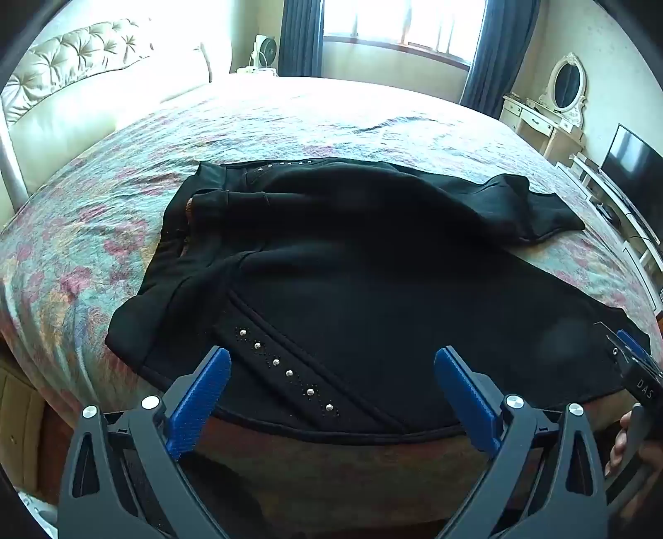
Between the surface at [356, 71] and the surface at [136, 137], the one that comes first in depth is the surface at [136, 137].
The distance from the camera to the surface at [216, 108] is 63.3 cm.
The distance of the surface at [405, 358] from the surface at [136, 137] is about 85.3 cm.
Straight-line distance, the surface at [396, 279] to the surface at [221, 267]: 15.6 cm.
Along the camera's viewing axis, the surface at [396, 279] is 22.9 cm out.
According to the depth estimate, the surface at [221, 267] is 20.4 cm from the camera.
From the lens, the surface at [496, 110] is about 209.3 cm away.
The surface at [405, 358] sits 17.8 cm from the camera.
